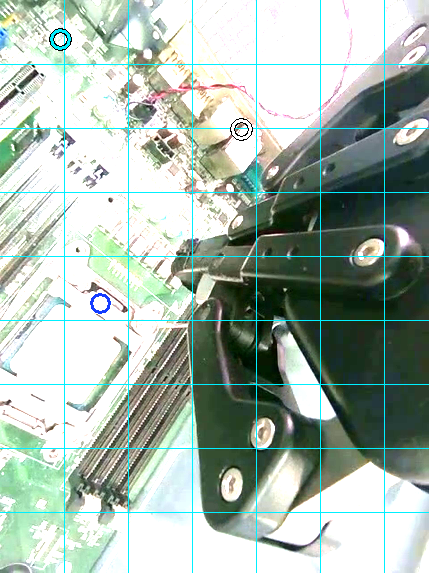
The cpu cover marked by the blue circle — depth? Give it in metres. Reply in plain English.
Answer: 0.190m or so.
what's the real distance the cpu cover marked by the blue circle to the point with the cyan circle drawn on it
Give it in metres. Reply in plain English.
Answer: About 0.133m apart.
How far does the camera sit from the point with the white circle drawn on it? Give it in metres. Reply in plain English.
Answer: 0.203m from the camera.
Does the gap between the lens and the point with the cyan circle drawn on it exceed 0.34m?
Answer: no
